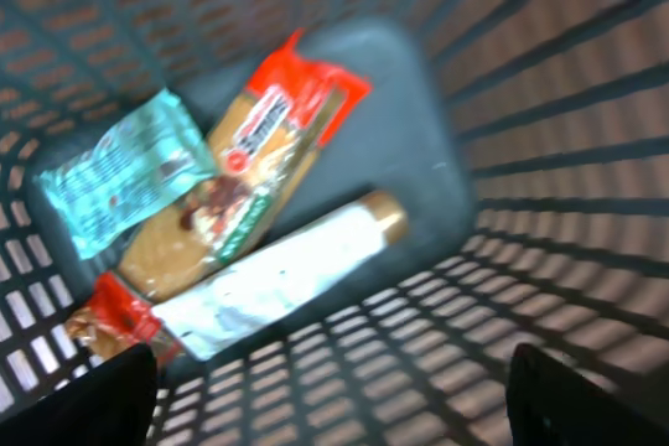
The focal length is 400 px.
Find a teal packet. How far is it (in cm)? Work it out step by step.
Location: (117, 183)
Endpoints: (61, 217), (196, 127)
Size in the image = sqrt((196 - 61)^2 + (217 - 127)^2) = 162 px
True size: about 12.3 cm
Depth = focal length * true size / size in the image = 400 * 12.3 / 162 = 30.4 cm
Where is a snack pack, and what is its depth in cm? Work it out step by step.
Location: (301, 94)
Endpoints: (151, 299), (325, 63)
Size in the image = sqrt((325 - 151)^2 + (299 - 63)^2) = 293 px
True size: about 24.0 cm
Depth = focal length * true size / size in the image = 400 * 24.0 / 293 = 32.8 cm
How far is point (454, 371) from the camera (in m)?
0.23
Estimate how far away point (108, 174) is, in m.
0.31
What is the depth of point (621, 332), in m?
0.20
